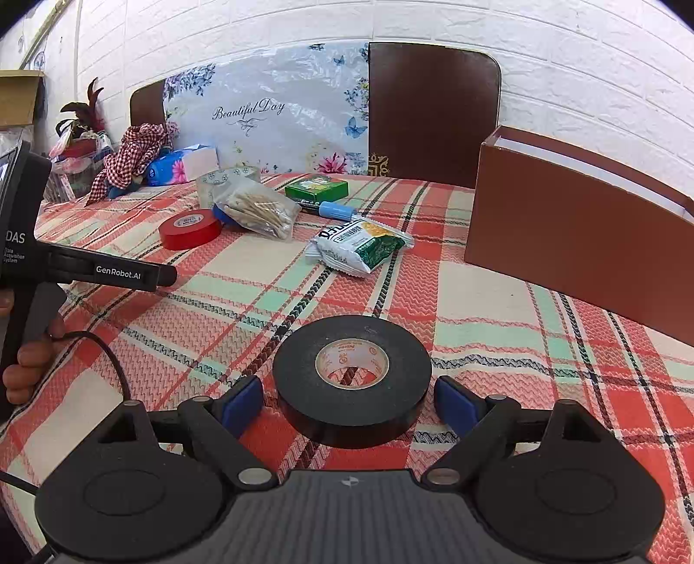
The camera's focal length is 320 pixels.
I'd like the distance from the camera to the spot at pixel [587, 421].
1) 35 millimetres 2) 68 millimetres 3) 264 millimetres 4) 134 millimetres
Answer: 2) 68 millimetres
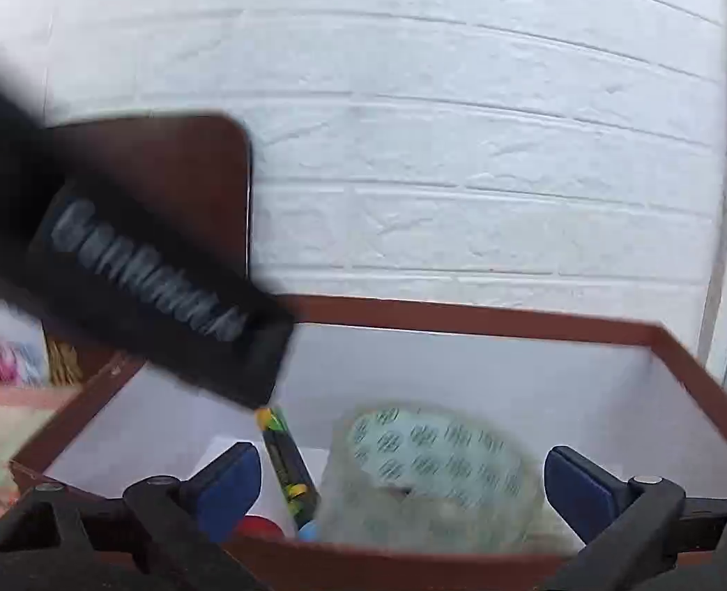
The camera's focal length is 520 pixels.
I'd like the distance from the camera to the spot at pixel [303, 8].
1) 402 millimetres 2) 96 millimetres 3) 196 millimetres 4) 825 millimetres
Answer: 1) 402 millimetres
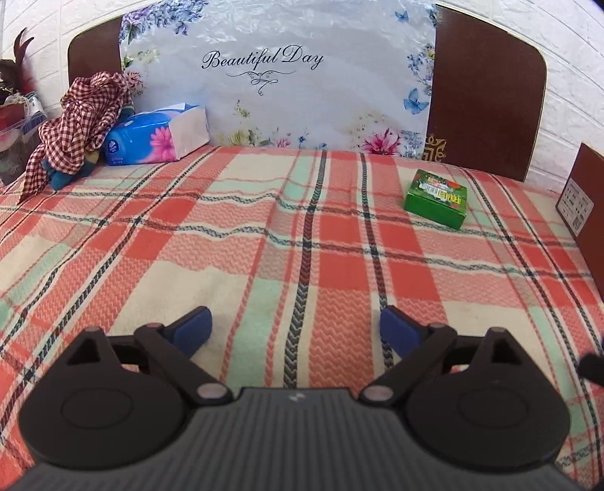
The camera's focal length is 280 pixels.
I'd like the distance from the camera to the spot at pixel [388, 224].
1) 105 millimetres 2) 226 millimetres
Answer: 2) 226 millimetres
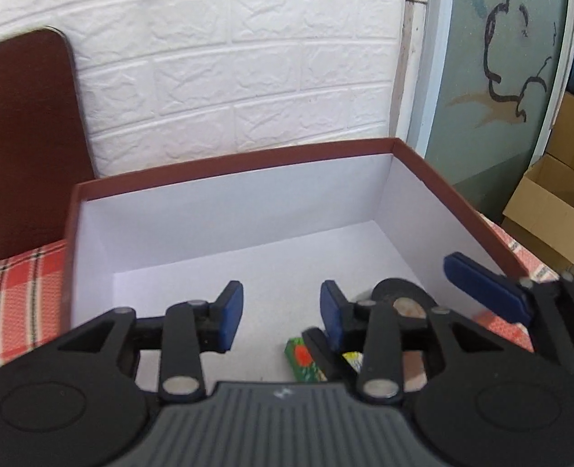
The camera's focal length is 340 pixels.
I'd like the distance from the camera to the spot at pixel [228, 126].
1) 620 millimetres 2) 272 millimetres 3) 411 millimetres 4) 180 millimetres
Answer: 3) 411 millimetres
